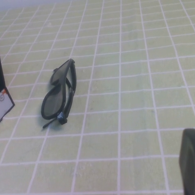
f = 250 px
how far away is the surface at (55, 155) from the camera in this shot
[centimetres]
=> 30.4 cm
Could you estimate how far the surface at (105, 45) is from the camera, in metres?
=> 0.502 m
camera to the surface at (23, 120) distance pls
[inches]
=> 14.3 in
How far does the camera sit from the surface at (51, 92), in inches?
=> 15.0 in
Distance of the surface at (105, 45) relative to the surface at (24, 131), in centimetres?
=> 24.7 cm
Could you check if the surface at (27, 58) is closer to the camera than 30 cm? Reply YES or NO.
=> NO
